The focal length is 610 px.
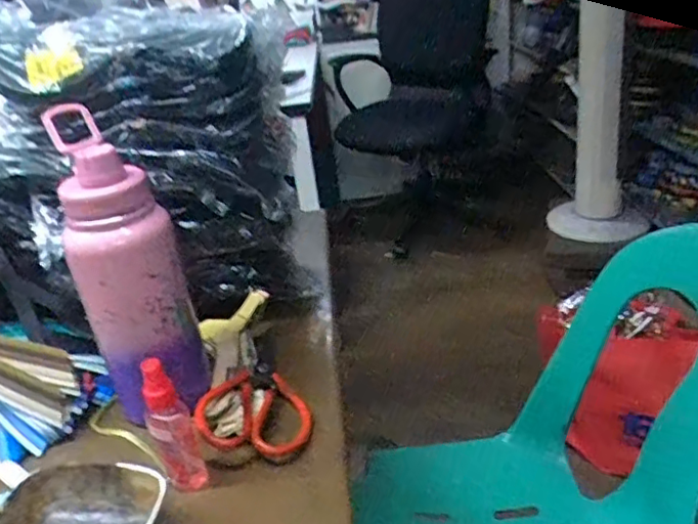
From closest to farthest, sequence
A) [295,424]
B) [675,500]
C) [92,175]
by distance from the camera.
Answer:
[92,175] → [295,424] → [675,500]

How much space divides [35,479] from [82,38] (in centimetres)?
40.5

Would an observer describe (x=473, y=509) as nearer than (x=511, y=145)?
Yes

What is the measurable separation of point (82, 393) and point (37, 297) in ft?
0.49

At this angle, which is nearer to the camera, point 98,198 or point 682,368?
point 98,198

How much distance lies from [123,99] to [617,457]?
4.584 feet

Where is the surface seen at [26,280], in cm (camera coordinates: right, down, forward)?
(-35.2, 2.1, 66.5)

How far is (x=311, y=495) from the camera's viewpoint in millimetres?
495

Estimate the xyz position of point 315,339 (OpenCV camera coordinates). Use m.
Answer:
(-0.042, 0.097, 0.768)

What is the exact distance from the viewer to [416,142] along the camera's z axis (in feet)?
9.57

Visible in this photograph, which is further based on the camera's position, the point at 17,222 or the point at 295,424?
the point at 17,222

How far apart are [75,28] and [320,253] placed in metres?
0.40

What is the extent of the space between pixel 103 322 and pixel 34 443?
0.14m

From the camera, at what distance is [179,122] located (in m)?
0.62

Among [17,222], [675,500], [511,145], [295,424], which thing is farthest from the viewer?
[511,145]

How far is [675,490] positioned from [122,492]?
28.68 inches

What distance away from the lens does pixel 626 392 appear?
1.40 m

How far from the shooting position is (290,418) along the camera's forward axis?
0.57 meters

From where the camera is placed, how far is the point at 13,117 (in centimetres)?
60.0

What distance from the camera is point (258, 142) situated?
653 mm

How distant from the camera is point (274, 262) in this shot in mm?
733

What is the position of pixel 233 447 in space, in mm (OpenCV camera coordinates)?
(-98, 158, 518)

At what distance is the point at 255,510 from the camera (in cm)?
48.8
